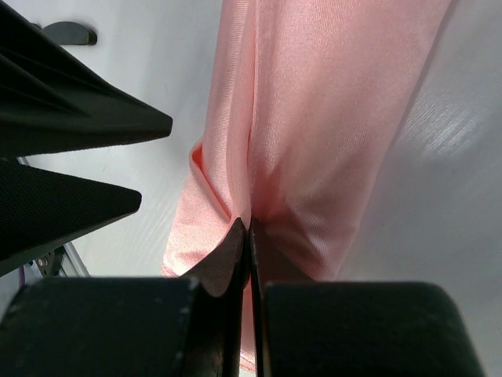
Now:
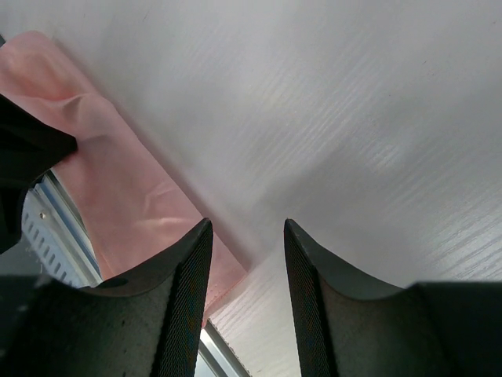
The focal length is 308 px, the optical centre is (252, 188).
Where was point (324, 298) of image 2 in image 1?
on the gripper
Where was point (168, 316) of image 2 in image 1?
on the gripper
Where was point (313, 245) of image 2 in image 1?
on the gripper
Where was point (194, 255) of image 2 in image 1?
on the gripper
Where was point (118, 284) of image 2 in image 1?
on the gripper
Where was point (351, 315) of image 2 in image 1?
on the gripper
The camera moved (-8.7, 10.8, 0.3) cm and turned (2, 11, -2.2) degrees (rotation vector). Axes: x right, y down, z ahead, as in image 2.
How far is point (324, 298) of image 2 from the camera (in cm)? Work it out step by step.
In image 1: it moves with the camera, so can't triangulate
Depth ≈ 6.6 cm
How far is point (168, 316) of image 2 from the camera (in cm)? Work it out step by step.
In image 1: it moves with the camera, so can't triangulate
Depth ≈ 7.2 cm
